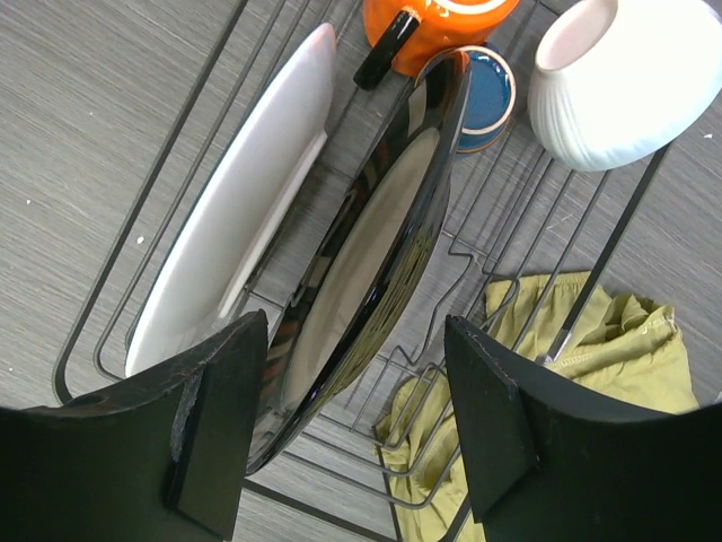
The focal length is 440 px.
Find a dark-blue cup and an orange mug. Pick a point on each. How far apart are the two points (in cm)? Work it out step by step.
Dark-blue cup: at (492, 97), depth ~ 25.2 cm
Orange mug: at (434, 24), depth ~ 25.0 cm
Difference across the image ~ 5.3 cm
Depth difference = 25.2 - 25.0 = 0.2 cm
Total distance = sqrt(difference across the image**2 + depth difference**2) = sqrt(5.3**2 + 0.2**2) = 5.3 cm
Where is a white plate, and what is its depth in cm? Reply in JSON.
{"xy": [231, 260], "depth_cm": 17.5}
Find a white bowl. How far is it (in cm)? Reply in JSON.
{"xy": [621, 79], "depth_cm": 25.2}
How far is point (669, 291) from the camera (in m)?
0.398
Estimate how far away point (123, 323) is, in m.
0.334
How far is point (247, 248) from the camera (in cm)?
18.3
